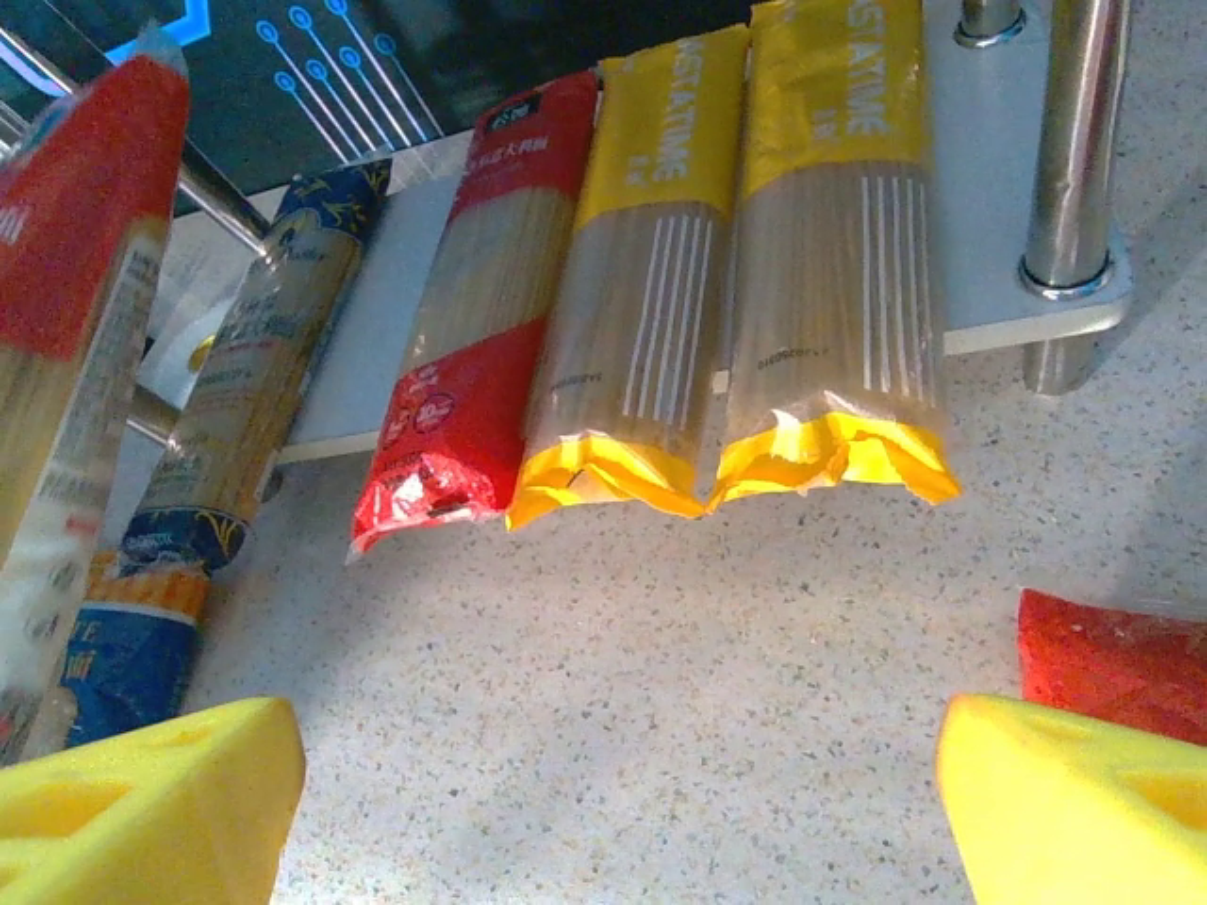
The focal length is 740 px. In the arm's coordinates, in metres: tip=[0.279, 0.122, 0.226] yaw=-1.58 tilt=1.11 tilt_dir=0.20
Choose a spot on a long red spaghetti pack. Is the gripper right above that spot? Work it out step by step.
Long red spaghetti pack: at (449, 447)
Spot straight below the gripper: (851, 882)
Offset right in the image ≈ -0.115 m
Offset up in the image ≈ 0.149 m
Image right, in the arm's axes = (cos(yaw), sin(yaw)) = (cos(-1.58), sin(-1.58)) = (-0.009, -1.000)
Image up, in the arm's axes = (-sin(yaw), cos(yaw)) = (1.000, -0.009)
Move = offset right · image right + offset up · image up = -0.115 · (-0.009, -1.000) + 0.149 · (1.000, -0.009) = (0.150, 0.114) m
New position = tip + move = (0.279, 0.122) + (0.150, 0.114) = (0.429, 0.236) m
Distance to move = √(0.150² + 0.114²) = 0.188 m
Lined up (within 0.02 m)? 0.188 ≥ 0.02, so no
